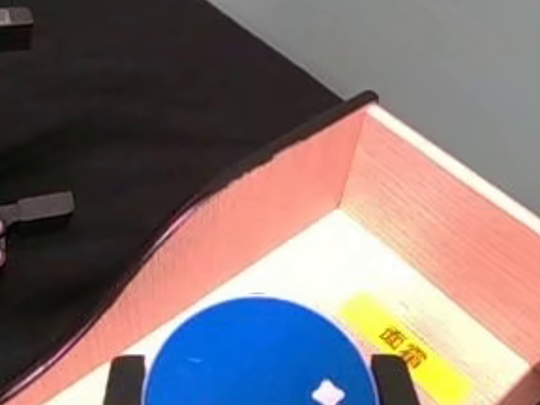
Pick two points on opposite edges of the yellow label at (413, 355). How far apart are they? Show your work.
True size ≈ 5.0 cm
Opposite edges: (348, 300), (464, 398)
Apparent size = √((464 − 348)² + (398 − 300)²) = 152 px
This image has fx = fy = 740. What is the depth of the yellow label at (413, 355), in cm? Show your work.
Depth = focal length × true size ÷ apparent size = 740 × 5.0 ÷ 152 = 24.3 cm
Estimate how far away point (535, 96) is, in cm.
38.5
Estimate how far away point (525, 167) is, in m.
0.41
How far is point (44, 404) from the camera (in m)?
0.23
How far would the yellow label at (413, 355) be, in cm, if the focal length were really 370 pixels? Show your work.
Depth = focal length × true size ÷ apparent size = 370 × 5.0 ÷ 152 = 12.2 cm
